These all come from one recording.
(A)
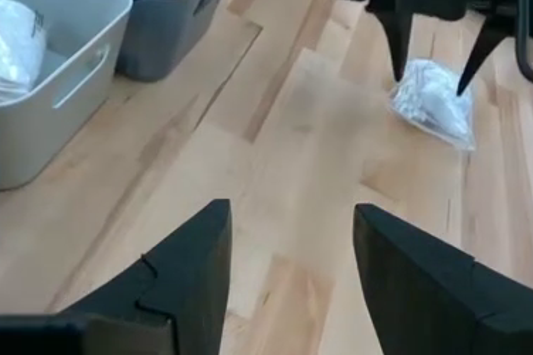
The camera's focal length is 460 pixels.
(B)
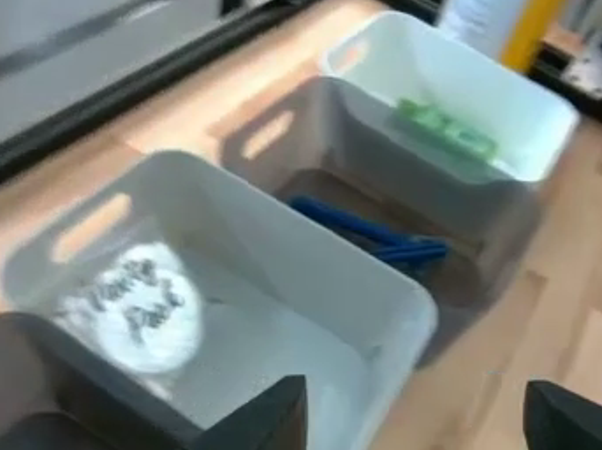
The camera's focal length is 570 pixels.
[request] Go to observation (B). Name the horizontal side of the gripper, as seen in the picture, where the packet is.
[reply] left
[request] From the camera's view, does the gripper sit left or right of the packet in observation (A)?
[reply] left
